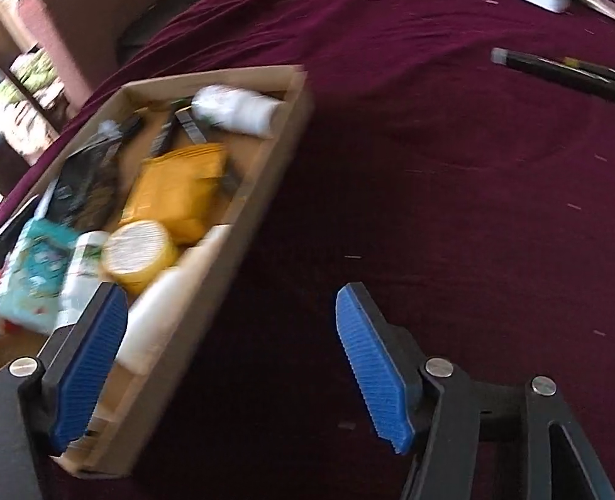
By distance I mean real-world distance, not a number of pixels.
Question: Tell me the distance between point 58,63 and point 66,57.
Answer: Roughly 8.0 cm

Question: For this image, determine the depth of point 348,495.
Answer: Roughly 14.8 cm

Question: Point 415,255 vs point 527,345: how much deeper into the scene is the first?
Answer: Roughly 4.4 cm

